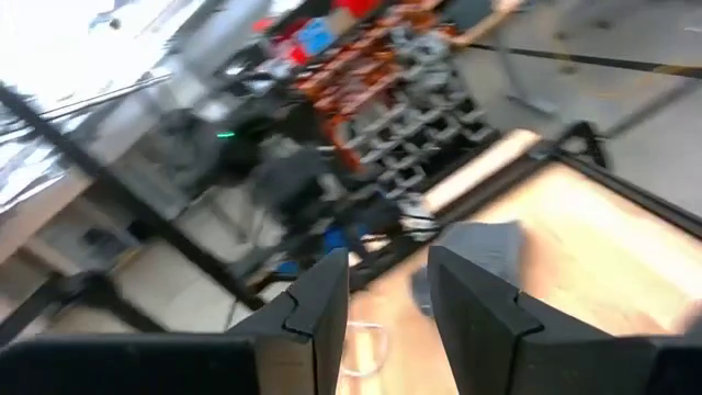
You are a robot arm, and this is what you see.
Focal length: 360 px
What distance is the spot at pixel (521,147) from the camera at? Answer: about 33 inches
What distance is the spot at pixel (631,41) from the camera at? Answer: about 102 inches
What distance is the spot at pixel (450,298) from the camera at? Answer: about 3 inches
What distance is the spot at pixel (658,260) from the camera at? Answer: about 19 inches
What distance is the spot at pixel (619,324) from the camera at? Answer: about 18 inches
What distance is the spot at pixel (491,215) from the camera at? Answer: about 30 inches
